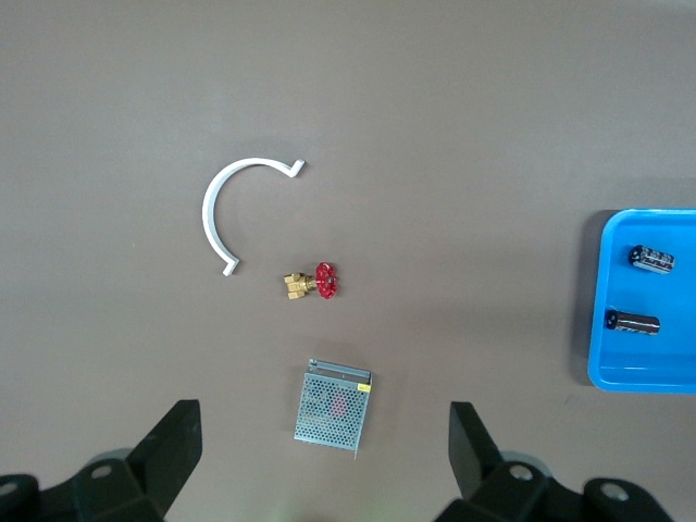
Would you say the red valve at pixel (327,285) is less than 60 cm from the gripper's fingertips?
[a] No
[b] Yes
[b]
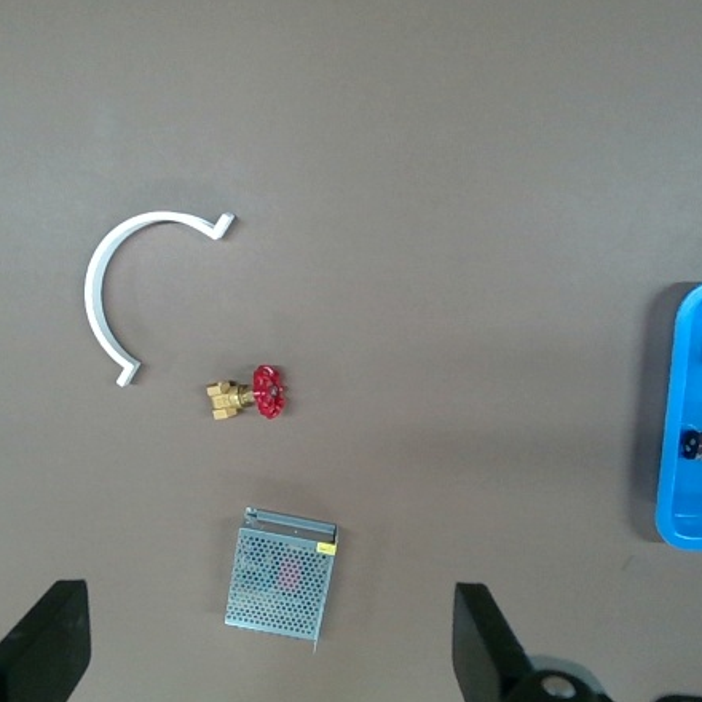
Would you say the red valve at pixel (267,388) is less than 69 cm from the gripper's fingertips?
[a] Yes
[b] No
[a]
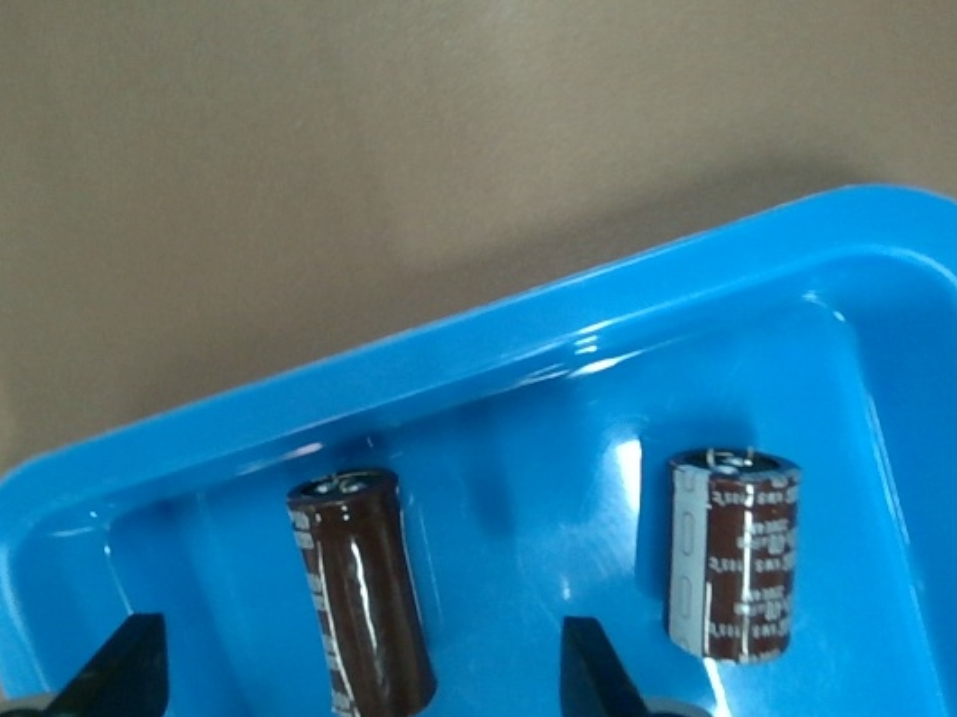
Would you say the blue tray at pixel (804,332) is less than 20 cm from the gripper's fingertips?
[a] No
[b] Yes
[b]
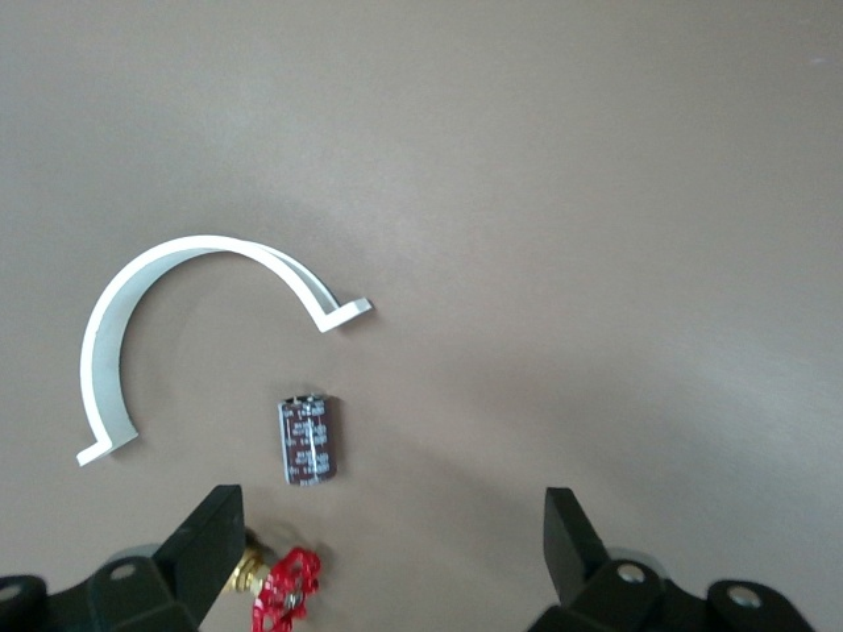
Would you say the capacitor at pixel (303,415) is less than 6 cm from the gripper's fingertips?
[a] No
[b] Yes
[a]
